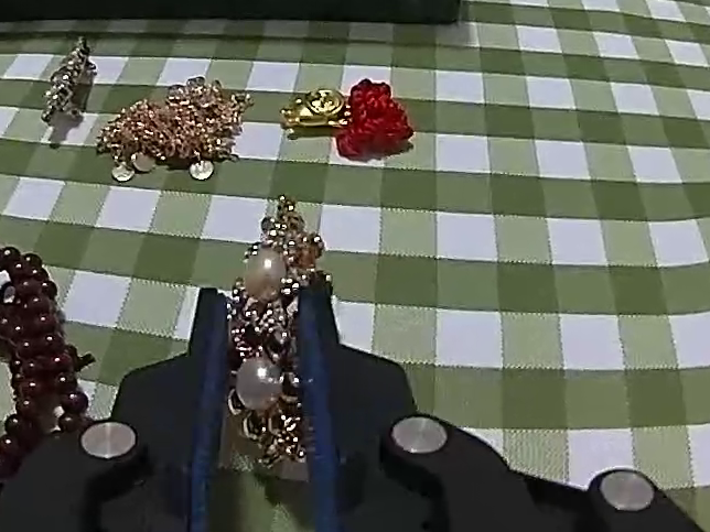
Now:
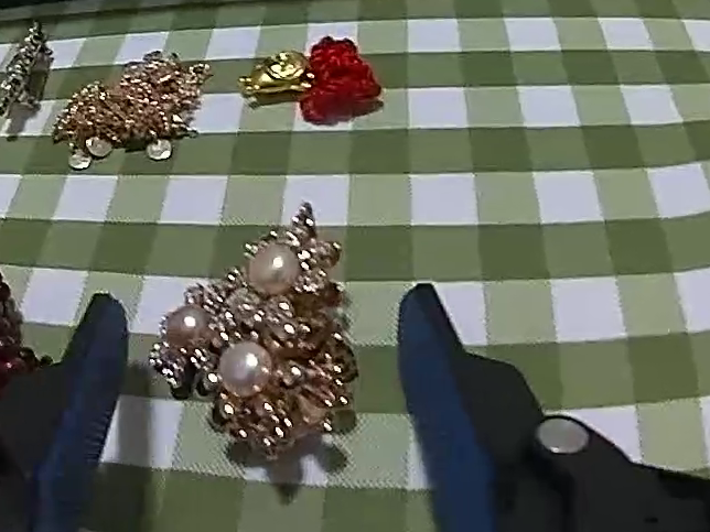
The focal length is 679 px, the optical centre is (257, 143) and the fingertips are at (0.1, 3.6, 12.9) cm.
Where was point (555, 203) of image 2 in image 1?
[565, 247]
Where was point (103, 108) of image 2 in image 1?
[150, 125]
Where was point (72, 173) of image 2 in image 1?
[115, 184]
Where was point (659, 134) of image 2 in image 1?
[661, 192]
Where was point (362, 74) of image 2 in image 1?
[396, 116]
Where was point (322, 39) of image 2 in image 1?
[361, 81]
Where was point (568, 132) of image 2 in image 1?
[579, 185]
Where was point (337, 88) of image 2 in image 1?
[373, 128]
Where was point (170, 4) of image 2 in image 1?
[212, 33]
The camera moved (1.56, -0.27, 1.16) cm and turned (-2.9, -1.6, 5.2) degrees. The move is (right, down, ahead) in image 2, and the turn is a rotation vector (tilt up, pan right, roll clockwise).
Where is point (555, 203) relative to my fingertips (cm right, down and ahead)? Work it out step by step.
Same point in image 1: (565, 247)
Lens distortion: too large to triangulate
Depth ≈ 14.0 cm
Right of the camera ≈ 6.6 cm
Down from the camera ≈ 1.3 cm
Offset = (right, down, depth) - fingertips = (6.6, 1.3, 14.0) - (0.1, 3.6, 12.9) = (6.5, -2.3, 1.1) cm
If I closed now, would that point be between the fingertips? no
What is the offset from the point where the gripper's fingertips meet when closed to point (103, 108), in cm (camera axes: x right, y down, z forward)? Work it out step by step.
Same point in image 1: (150, 125)
Lens distortion: small
Without the rotation = (150, 125) rotated by (2.9, 1.6, -5.2) degrees = (166, 100)
Shift in x = 166 - 103 = 63 px
Pixels from centre = 166 - 257 = -91 px
Depth = (focal length · move right - pixels from centre · move ahead) / shift = (679 · 1.56 - (-91) · 1.16) / 63 = (1059.24 - (-105.56)) / 63 = 1164.8 / 63 = 18.5 cm
Right of the camera = (x - centre x) · depth / focal length = (103 - 257) · 18.5 / 679 = -4.2 cm
Down from the camera = (y - centre y) · depth / focal length = (108 - 143) · 18.5 / 679 = -1.0 cm
Offset = (right, down, depth) - fingertips = (-4.2, -1.0, 18.5) - (0.1, 3.6, 12.9) = (-4.3, -4.6, 5.6) cm
If I closed now, would that point be between the fingertips? no
